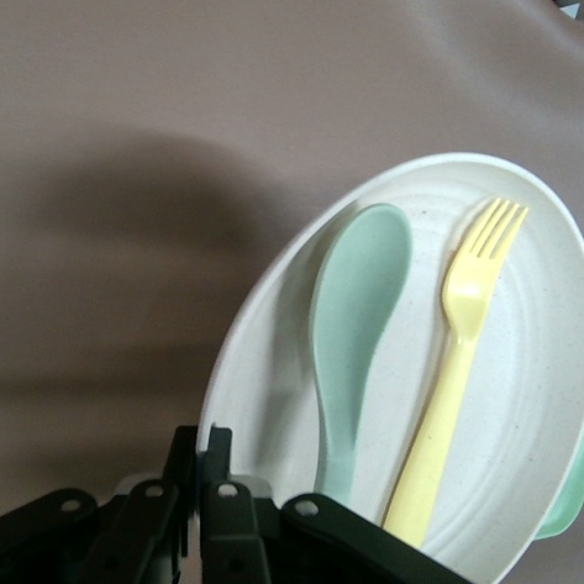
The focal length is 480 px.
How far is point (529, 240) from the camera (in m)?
0.205
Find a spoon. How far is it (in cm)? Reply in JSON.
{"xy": [358, 326], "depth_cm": 17.8}
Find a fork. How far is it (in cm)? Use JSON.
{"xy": [464, 350], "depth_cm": 21.2}
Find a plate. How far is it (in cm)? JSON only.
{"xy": [545, 361], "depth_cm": 22.8}
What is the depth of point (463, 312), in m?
0.208
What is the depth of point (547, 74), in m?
0.354
